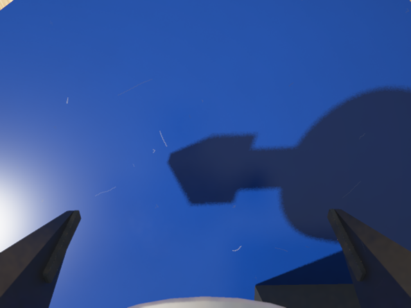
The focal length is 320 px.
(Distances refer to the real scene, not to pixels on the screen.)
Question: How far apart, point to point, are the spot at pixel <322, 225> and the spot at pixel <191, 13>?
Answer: About 0.142 meters.

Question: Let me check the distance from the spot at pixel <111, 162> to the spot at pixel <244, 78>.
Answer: About 0.087 meters.

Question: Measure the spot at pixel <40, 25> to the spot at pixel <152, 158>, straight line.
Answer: About 0.090 meters.

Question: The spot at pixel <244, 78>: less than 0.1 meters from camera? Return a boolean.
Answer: False

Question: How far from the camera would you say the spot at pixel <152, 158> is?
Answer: About 0.178 meters.

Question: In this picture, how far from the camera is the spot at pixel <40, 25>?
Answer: About 0.167 meters.

